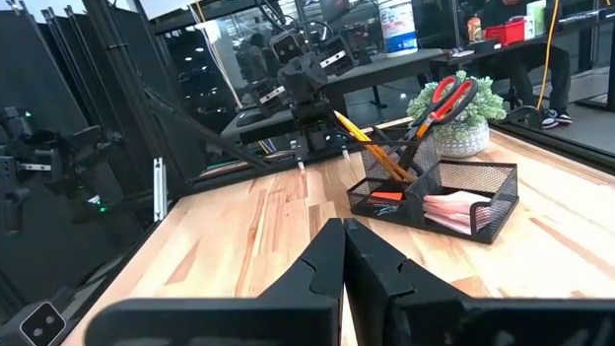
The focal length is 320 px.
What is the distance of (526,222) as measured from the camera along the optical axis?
364 millimetres

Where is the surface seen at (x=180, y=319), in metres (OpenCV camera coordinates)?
(-0.014, 0.016, 0.035)

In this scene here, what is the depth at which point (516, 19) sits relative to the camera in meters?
2.251

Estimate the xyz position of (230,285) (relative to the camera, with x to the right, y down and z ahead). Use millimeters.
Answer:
(-97, 141, 403)

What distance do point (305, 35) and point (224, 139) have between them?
11.79 inches

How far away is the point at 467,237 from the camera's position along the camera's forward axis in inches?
14.35

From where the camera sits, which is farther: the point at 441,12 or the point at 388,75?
the point at 441,12

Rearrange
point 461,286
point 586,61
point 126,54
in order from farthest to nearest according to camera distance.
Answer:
point 586,61 → point 126,54 → point 461,286

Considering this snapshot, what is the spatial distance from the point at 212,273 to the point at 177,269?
0.224ft

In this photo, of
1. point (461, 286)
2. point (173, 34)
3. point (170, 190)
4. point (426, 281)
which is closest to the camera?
point (426, 281)

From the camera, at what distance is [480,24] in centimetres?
262.3

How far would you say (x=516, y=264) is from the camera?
311 millimetres

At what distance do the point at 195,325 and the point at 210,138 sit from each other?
73.5cm

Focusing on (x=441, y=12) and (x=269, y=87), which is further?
(x=441, y=12)

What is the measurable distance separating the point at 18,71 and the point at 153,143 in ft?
6.120

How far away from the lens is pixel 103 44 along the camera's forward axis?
25.99 inches

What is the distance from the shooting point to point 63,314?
43.6 centimetres

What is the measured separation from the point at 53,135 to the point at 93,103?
2.056 meters

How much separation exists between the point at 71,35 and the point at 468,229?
109.55 inches

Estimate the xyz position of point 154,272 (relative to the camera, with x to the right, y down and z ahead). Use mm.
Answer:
(-228, 149, 481)

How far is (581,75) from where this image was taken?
318.9cm

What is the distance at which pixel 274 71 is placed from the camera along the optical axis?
0.579 metres

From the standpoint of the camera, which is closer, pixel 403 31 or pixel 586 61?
pixel 403 31
